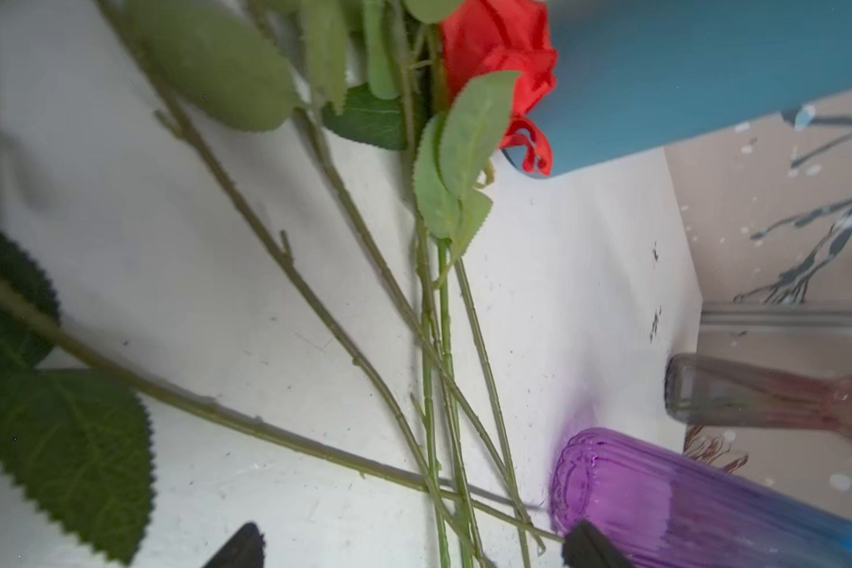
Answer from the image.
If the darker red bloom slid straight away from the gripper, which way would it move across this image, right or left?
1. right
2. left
1
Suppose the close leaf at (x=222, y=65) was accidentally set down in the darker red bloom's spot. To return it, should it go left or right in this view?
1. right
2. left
2
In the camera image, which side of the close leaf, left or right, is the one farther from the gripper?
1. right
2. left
2
